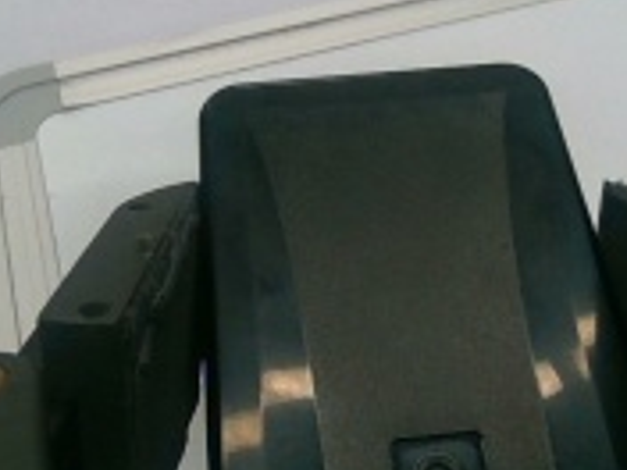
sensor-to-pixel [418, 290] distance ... 8 centimetres
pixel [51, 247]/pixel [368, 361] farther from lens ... pixel [51, 247]
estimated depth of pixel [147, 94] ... 20 centimetres
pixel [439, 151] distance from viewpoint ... 9 centimetres
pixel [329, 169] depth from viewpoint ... 9 centimetres
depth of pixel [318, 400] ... 8 centimetres
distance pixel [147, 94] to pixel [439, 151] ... 13 centimetres
